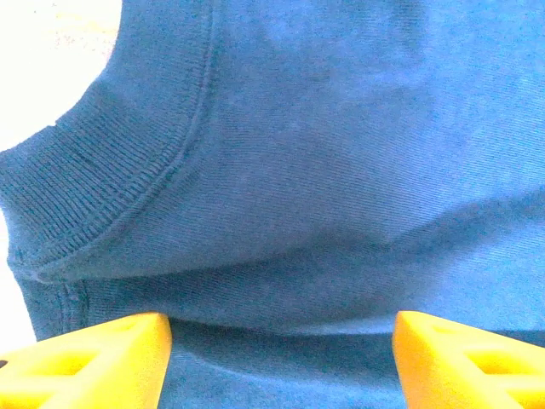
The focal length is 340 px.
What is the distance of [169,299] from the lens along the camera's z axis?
0.333 ft

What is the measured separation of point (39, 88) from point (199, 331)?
0.082 metres

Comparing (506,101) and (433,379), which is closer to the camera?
(433,379)

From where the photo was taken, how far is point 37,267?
8.9 cm

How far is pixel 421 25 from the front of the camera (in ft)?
0.330

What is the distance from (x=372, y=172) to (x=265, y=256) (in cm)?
4.2

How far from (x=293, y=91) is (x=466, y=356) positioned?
78 millimetres

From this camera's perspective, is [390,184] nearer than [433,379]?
No

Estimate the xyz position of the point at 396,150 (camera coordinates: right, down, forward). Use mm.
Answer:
(37, -17, 103)

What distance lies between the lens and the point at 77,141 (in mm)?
89

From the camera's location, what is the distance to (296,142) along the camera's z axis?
98mm

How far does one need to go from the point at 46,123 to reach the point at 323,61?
0.078 meters

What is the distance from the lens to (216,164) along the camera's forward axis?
3.75 inches

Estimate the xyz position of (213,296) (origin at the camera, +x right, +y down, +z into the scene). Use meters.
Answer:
(-0.019, 0.028, 0.102)

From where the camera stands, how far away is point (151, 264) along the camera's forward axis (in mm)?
95

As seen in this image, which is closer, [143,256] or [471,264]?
[143,256]

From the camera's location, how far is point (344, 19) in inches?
3.81

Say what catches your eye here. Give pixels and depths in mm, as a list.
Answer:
- ribbed collar [102, 169]: 89 mm
